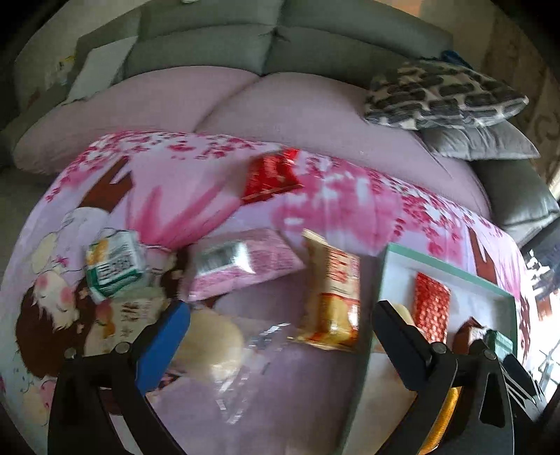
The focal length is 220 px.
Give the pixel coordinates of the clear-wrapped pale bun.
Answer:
[210,339]

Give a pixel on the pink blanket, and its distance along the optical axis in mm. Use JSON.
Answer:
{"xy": [196, 182], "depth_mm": 249}

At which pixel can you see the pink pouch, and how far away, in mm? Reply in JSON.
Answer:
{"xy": [241, 262], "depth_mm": 164}

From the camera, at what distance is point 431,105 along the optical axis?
11.60 inches

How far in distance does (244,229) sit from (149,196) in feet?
0.425

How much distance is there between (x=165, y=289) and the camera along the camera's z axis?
0.179 meters

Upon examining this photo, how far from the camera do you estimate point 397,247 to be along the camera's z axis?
0.650 ft

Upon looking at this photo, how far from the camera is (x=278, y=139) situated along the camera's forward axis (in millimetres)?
331

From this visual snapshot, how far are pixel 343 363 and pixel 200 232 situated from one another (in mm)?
188

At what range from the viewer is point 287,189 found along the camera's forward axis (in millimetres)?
227

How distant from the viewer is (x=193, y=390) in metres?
0.136

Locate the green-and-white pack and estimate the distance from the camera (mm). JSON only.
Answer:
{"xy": [115, 269], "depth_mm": 157}

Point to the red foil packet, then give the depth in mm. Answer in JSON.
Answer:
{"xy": [271, 175], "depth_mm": 225}

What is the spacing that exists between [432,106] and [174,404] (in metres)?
0.606

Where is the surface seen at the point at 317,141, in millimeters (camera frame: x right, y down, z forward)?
(66, -169, 335)

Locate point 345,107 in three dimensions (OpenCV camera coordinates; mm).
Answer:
(152, -305, 406)

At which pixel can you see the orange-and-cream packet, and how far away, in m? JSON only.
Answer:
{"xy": [334, 297], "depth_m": 0.153}

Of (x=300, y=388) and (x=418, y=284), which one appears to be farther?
(x=418, y=284)

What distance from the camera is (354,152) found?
0.331m

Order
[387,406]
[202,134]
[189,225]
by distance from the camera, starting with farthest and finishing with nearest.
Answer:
[202,134] → [189,225] → [387,406]

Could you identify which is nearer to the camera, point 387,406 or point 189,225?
point 387,406

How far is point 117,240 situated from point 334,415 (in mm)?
257

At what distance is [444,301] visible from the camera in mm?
189
